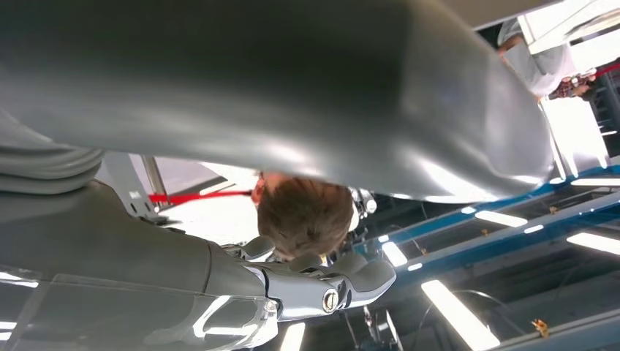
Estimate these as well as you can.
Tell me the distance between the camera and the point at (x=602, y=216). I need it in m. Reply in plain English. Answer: 3.27 m from the camera.
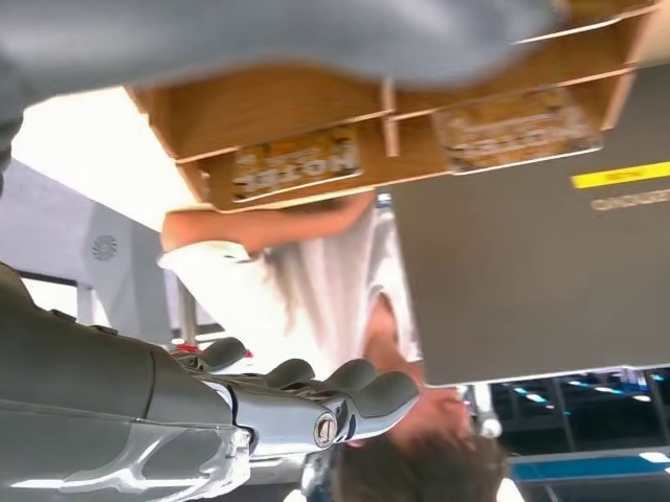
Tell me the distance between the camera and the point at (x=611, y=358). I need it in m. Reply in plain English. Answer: 0.31 m from the camera.
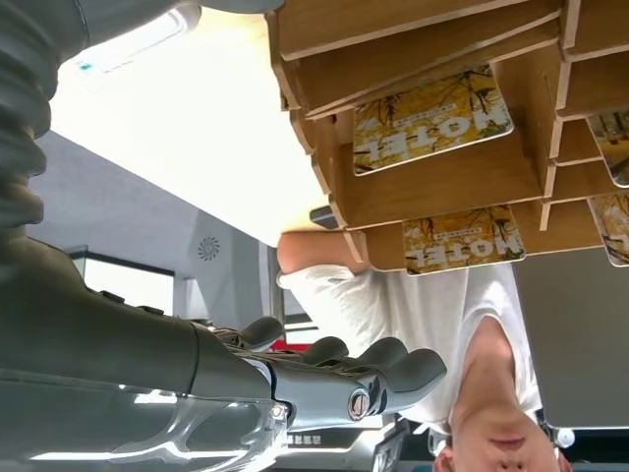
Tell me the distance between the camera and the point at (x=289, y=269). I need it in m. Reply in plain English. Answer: 0.61 m from the camera.
